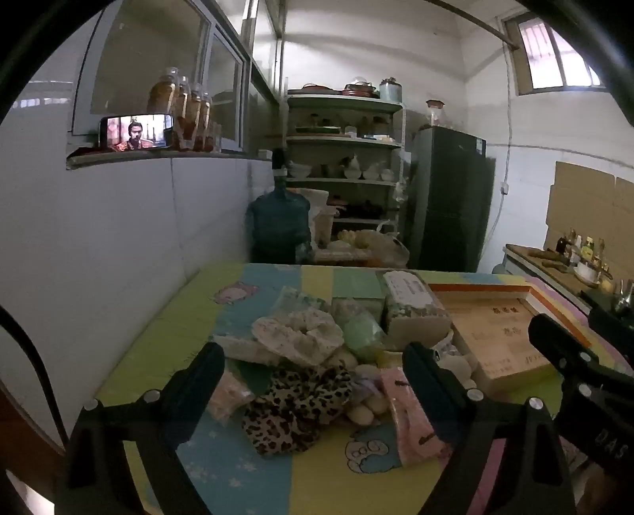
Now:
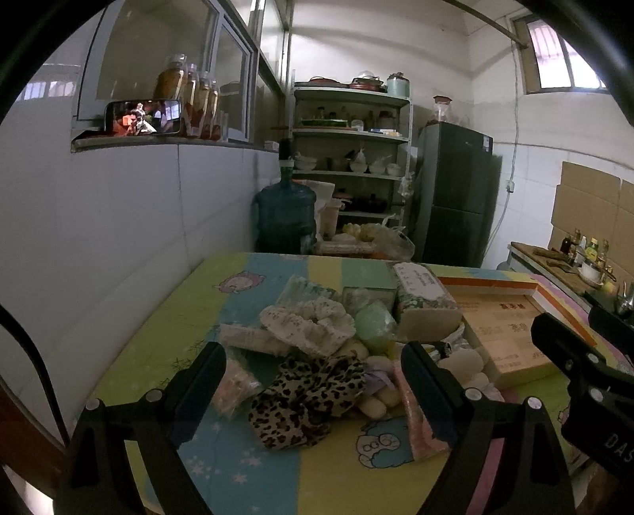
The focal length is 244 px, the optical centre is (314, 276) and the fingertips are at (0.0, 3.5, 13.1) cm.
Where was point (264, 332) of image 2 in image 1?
[255, 343]
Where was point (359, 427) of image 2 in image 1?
[349, 434]
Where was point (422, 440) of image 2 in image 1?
[409, 446]
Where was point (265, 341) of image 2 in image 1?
[257, 352]
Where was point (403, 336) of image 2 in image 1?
[392, 345]
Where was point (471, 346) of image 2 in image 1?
[460, 353]
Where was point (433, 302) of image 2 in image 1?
[421, 311]
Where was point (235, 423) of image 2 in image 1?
[230, 430]
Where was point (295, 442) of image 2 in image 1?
[286, 448]
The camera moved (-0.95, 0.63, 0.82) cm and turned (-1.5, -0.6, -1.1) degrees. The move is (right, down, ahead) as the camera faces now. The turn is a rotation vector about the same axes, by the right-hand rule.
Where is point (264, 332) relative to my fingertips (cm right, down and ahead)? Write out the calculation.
In image 1: (255, 343)
Lens distortion: small
Corrected for the turn = (255, 343) rotated by (1.5, 0.6, 1.1) degrees = (257, 335)
Parallax in x = 257 - 264 = -7 px, too small to triangulate
Depth by eye ≈ 23.1 cm
Right of the camera ≈ -4.9 cm
Down from the camera ≈ 5.5 cm
From the fingertips = (right, down, depth) - fingertips = (-4.9, 5.5, 23.1) - (0.0, 3.5, 13.1) = (-4.9, 2.0, 10.0) cm
Would the fingertips close on that exact spot? no
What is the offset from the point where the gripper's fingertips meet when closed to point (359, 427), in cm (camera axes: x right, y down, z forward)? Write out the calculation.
In image 1: (349, 434)
Lens distortion: too large to triangulate
Depth by eye ≈ 18.5 cm
Right of the camera ≈ 4.1 cm
Down from the camera ≈ 13.6 cm
From the fingertips = (right, down, depth) - fingertips = (4.1, 13.6, 18.5) - (0.0, 3.5, 13.1) = (4.1, 10.1, 5.4) cm
Would the fingertips close on that exact spot? no
